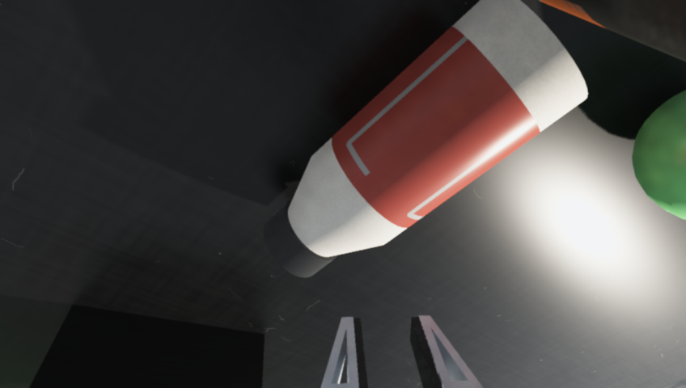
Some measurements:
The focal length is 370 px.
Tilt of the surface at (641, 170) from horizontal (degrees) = 78 degrees
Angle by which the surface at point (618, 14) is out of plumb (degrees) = 0 degrees
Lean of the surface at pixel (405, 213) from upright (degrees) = 79 degrees
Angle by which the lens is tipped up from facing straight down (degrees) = 39 degrees
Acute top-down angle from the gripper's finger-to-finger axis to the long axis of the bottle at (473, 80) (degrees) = 44 degrees
